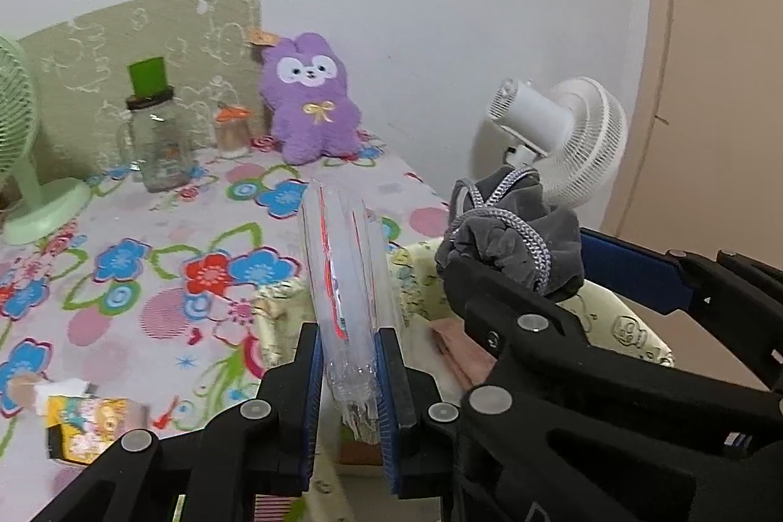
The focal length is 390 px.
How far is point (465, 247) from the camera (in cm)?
12.4
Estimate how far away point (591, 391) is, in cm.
5.7
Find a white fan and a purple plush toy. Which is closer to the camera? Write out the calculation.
White fan: at (569, 133), depth ~ 63.3 cm
Purple plush toy: at (303, 85), depth ~ 53.7 cm
Comparison: 53.7 < 63.3
Closer: purple plush toy
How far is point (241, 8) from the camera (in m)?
0.536
